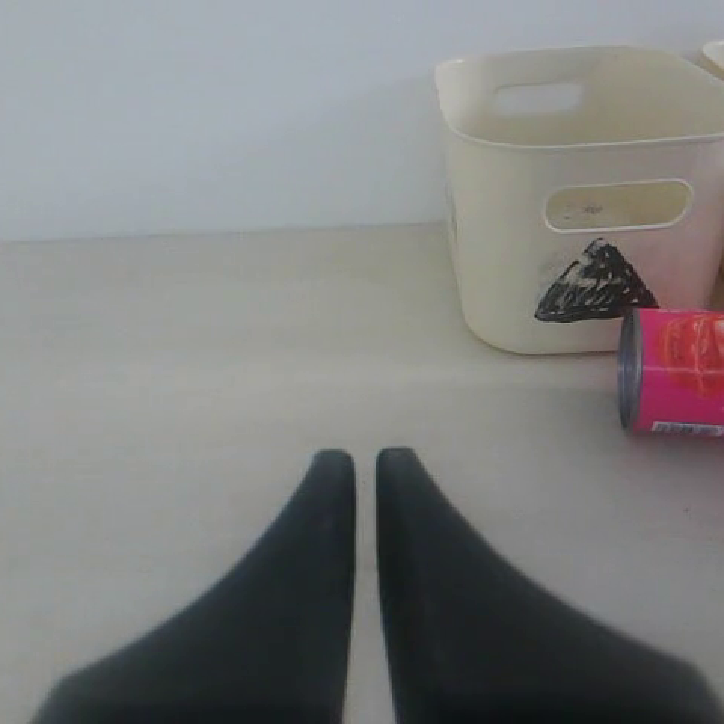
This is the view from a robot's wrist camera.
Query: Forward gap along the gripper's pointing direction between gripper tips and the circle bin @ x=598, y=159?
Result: 0.304 m.
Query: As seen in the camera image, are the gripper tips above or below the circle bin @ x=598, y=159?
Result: The gripper tips appear below the circle bin @ x=598, y=159 in the camera image.
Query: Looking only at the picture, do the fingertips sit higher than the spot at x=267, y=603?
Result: Yes.
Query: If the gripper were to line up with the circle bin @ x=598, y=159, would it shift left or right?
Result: It's right for the circle bin @ x=598, y=159.
